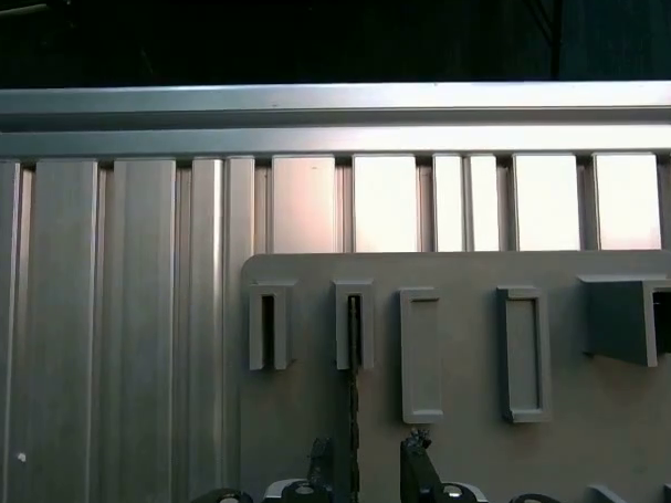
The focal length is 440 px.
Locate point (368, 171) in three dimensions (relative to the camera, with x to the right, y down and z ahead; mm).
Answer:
(16, -39, 215)

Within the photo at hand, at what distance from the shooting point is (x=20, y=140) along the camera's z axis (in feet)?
0.699

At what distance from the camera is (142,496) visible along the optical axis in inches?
8.00

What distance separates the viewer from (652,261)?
8.25 inches

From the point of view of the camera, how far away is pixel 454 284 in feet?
0.672

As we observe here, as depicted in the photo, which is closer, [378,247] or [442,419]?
[442,419]

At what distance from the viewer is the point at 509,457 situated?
20.1 centimetres

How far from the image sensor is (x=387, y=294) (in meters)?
0.204

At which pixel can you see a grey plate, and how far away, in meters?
[462, 440], 0.201 meters

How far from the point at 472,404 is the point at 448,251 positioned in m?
0.072

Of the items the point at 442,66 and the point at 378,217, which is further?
the point at 442,66

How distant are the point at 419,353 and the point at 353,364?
3.2 centimetres

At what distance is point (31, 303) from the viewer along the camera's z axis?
209mm

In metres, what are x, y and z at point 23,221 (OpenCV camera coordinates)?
(-0.154, -0.015, 0.212)

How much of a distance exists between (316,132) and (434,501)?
6.48 inches

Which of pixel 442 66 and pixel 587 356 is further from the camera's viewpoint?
pixel 442 66

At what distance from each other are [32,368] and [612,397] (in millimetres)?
276

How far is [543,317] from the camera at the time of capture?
19.3 cm
